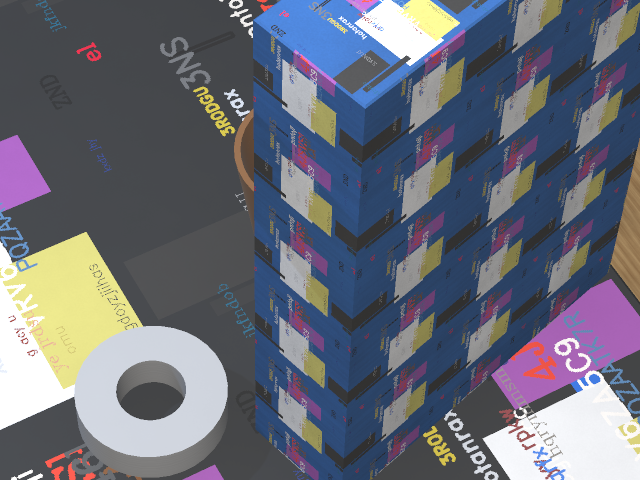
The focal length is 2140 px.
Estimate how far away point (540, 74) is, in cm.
82.8
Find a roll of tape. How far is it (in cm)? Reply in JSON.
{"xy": [162, 436], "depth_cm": 96.4}
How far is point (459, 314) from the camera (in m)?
0.93
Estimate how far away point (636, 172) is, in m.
2.02
